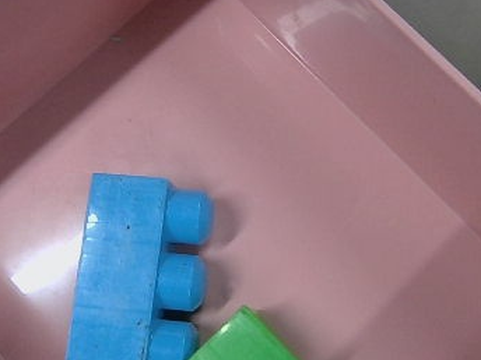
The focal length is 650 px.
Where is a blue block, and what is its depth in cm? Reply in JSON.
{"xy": [133, 278], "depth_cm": 30.3}
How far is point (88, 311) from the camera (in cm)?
30.2
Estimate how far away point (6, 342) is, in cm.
33.7
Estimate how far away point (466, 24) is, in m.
0.354
